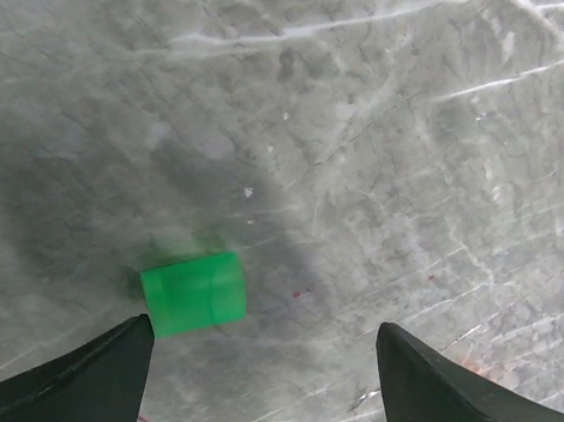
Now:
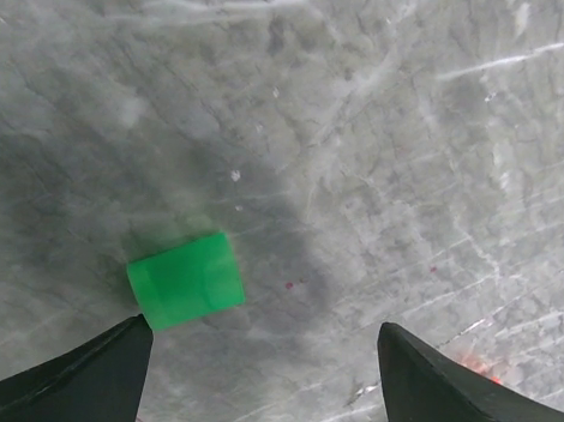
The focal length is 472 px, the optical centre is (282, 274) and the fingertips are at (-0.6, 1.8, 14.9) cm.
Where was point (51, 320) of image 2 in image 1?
[74, 329]
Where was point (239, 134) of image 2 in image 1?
[252, 154]
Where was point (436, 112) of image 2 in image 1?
[431, 131]
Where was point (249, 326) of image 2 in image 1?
[258, 334]
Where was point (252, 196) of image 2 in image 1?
[263, 210]
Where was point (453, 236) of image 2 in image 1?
[449, 246]
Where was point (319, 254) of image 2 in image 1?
[324, 264]
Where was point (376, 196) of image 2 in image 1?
[377, 209]
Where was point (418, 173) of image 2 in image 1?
[415, 187]
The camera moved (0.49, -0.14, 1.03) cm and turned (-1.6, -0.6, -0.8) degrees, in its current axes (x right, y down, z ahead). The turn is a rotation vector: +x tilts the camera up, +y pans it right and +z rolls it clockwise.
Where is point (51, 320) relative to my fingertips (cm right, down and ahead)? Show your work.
Match in image 1: (74, 329)
Lens distortion: small
Corrected for the turn = (74, 329) rotated by (1.6, 0.6, 0.8) degrees = (80, 313)
Disparity in x = 80 − 51 = 29 px
Pixels from centre = 80 − 282 = -202 px
Depth = (focal length × move right − pixels from centre × move ahead) ÷ disparity = (472 × 0.49 − (-202) × 1.03) ÷ 29 = (231.28 − (-208.06)) ÷ 29 = 439.34 ÷ 29 = 15.1 cm
Right of the camera = (x − centre x) × depth ÷ focal length = (51 − 282) × 15.1 ÷ 472 = -7.4 cm
Down from the camera = (y − centre y) × depth ÷ focal length = (320 − 274) × 15.1 ÷ 472 = 1.5 cm
From the fingertips = (right, down, depth) − fingertips = (-7.4, 1.5, 15.1) − (-0.6, 1.8, 14.9) = (-6.8, -0.3, 0.2) cm
If I closed now, would that point be between the fingertips? no
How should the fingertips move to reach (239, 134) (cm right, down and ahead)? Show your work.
Match in image 1: (252, 154)
Lens distortion: small
Corrected for the turn = (252, 154) rotated by (1.6, 0.6, 0.8) degrees = (259, 140)
Disparity in x = 259 − 239 = 20 px
Pixels from centre = 259 − 282 = -23 px
Depth = (focal length × move right − pixels from centre × move ahead) ÷ disparity = (472 × 0.49 − (-23) × 1.03) ÷ 20 = (231.28 − (-23.69)) ÷ 20 = 254.97 ÷ 20 = 12.7 cm
Right of the camera = (x − centre x) × depth ÷ focal length = (239 − 282) × 12.7 ÷ 472 = -1.2 cm
Down from the camera = (y − centre y) × depth ÷ focal length = (134 − 274) × 12.7 ÷ 472 = -3.8 cm
From the fingertips = (right, down, depth) − fingertips = (-1.2, -3.8, 12.7) − (-0.6, 1.8, 14.9) = (-0.6, -5.6, -2.2) cm
If I closed now, would that point be between the fingertips? no
